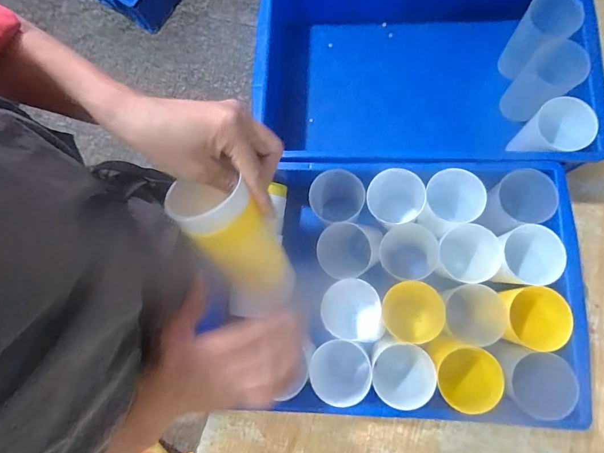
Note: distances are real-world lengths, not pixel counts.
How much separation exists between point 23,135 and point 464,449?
552 millimetres

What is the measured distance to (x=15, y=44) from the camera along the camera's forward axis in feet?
0.947

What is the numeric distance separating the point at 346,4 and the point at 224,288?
452 mm

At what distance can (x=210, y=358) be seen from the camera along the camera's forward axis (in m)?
0.307

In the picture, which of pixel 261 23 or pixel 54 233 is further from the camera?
pixel 261 23

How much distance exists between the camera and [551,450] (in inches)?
18.31

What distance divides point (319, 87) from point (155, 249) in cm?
33.9

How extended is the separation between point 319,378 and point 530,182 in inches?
13.45

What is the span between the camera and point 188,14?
59.29 inches

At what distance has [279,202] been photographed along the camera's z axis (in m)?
0.495

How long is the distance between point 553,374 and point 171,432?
1.171 meters

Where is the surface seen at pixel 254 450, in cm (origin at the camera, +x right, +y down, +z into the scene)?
(-5.9, 28.2, 49.7)

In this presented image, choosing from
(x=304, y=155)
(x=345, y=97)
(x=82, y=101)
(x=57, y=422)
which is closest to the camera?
(x=57, y=422)

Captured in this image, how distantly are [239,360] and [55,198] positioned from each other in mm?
175

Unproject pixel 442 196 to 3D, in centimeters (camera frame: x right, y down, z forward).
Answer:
(17.3, -3.8, 45.4)

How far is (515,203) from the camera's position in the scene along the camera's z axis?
0.447 meters

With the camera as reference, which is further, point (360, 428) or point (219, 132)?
point (360, 428)

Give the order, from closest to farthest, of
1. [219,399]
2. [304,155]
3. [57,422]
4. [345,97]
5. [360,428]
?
[57,422] < [219,399] < [304,155] < [360,428] < [345,97]

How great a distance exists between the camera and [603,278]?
48.5 centimetres

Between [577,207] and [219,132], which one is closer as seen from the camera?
[219,132]

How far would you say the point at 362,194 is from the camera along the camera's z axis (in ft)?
1.393

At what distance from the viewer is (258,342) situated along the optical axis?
30.5 cm

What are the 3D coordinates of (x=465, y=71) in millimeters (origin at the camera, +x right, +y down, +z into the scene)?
(256, -243, 569)
